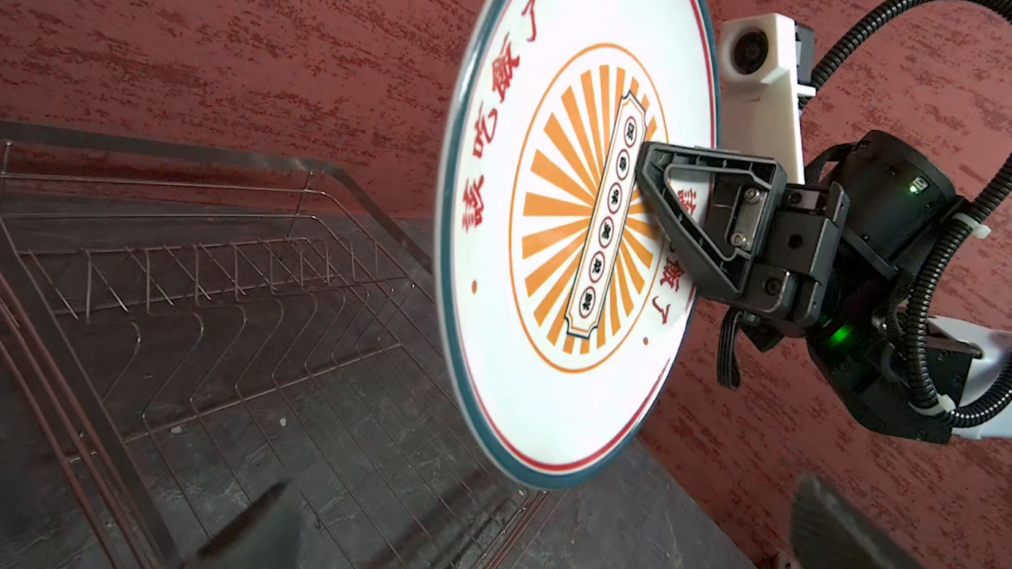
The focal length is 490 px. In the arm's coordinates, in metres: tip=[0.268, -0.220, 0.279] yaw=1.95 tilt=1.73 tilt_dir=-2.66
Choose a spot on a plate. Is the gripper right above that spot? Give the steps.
Plate: at (587, 73)
Where the gripper would land: below the image
Offset right in the image ≈ -0.027 m
Offset up in the image ≈ 0.091 m
Image right, in the arm's axes = (cos(yaw), sin(yaw)) = (cos(1.95), sin(1.95)) = (-0.370, 0.929)
Image up, in the arm's axes = (-sin(yaw), cos(yaw)) = (-0.929, -0.370)
Move = offset right × image right + offset up × image up = -0.027 × (-0.370, 0.929) + 0.091 × (-0.929, -0.370) = (-0.075, -0.059) m
Goal = tip + move = (0.268, -0.220) + (-0.075, -0.059) = (0.193, -0.279) m
Distance to move = √((-0.075)² + (-0.059)²) = 0.095 m
Lined up (within 0.02 m)? 0.095 ≥ 0.02, so no
